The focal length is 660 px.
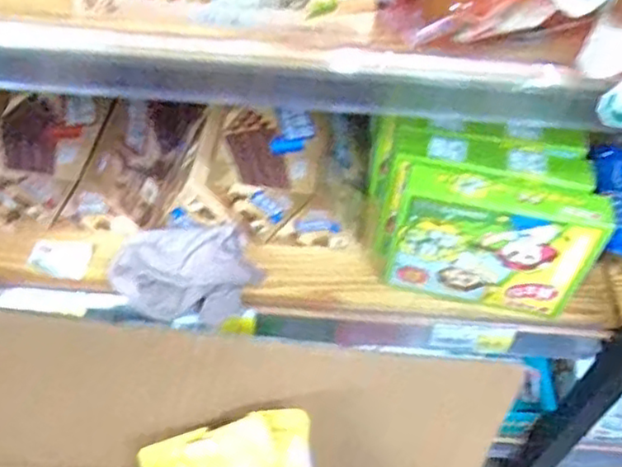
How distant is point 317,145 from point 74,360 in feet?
1.264

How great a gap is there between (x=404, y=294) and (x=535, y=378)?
296 mm

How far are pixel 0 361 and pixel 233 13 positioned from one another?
23.5 centimetres

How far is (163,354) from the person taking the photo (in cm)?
33.4

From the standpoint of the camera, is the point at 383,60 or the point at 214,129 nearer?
the point at 383,60

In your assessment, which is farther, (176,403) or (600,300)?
(600,300)

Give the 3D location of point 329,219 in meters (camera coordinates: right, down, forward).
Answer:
(0.018, -0.014, 0.652)

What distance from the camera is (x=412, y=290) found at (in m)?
0.654

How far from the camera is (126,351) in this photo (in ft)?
1.089

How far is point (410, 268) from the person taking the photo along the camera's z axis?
62.7 centimetres

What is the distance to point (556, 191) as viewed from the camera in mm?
562

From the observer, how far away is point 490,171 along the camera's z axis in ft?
1.897

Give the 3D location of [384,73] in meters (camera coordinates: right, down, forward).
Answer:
(0.047, -0.103, 0.426)

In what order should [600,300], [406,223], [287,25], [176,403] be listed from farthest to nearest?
1. [600,300]
2. [406,223]
3. [287,25]
4. [176,403]

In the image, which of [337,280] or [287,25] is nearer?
[287,25]

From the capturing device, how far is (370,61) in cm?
41.8

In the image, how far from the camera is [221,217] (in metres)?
0.653

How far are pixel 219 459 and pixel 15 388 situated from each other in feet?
0.358

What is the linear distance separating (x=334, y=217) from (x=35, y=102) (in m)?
0.330

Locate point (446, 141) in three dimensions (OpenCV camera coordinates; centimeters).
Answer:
(12.2, -8.2, 59.2)

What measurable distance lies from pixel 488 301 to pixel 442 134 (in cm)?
16.8

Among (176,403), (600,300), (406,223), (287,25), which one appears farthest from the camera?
(600,300)

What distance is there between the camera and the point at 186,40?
1.357 feet
